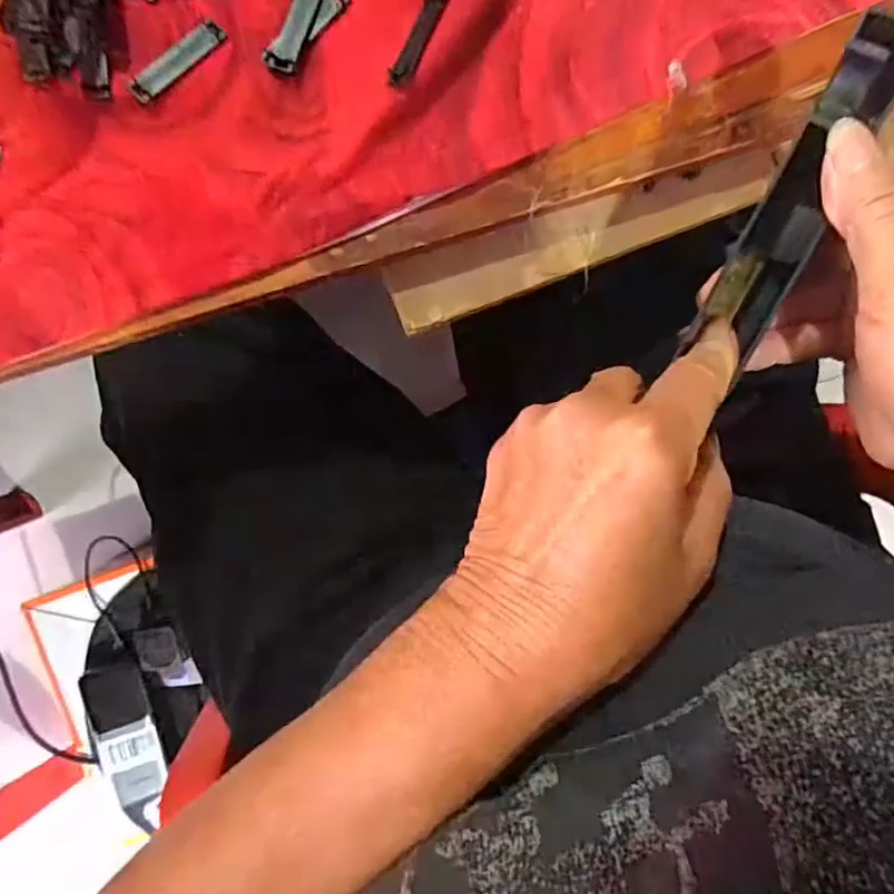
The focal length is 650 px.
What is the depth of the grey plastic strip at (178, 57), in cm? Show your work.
Edges: (133, 97), (220, 27)
Physical size ~ 4.6 cm
Apparent size = sqrt((220 - 133)**2 + (97 - 27)**2) = 112 px
Distance = focal length * physical size / apparent size = 650 * 4.6 / 112 = 26.7 cm
